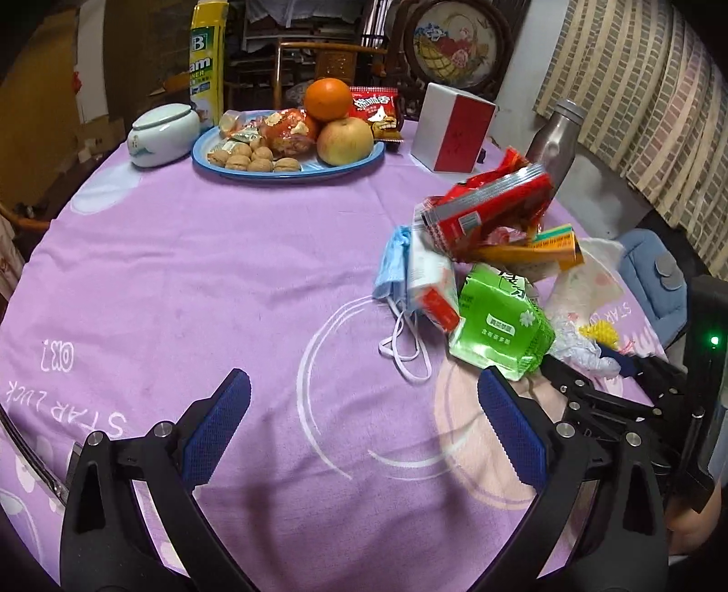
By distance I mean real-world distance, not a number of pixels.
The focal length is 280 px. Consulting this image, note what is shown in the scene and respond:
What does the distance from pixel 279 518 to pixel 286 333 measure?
0.431 ft

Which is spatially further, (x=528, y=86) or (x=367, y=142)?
(x=528, y=86)

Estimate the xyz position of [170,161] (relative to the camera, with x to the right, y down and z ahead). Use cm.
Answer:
(-32.1, -21.5, 34.5)

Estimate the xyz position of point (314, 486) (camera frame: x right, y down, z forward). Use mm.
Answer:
(-30, 116, 137)

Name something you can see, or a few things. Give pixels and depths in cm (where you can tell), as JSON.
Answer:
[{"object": "red-and-white box", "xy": [452, 128], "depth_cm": 36.8}, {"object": "blue plate", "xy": [284, 178], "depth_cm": 30.7}, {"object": "white lidded jar", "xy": [161, 135], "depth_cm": 29.7}, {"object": "purple tablecloth", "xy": [227, 283], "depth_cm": 22.0}, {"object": "yellow box", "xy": [206, 59]}, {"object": "blue face mask", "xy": [393, 264], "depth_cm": 21.7}]

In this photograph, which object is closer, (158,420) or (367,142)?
(158,420)

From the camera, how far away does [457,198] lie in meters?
0.174

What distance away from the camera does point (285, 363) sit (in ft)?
0.610

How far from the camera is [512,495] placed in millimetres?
140

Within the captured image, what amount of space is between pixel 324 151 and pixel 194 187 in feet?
0.610

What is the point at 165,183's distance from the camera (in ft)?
1.006

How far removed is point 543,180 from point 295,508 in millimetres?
268

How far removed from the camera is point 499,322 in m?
0.187

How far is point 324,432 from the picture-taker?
0.160 metres

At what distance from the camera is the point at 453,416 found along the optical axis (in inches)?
7.01

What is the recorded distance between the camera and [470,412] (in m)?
0.182

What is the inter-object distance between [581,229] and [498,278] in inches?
15.87
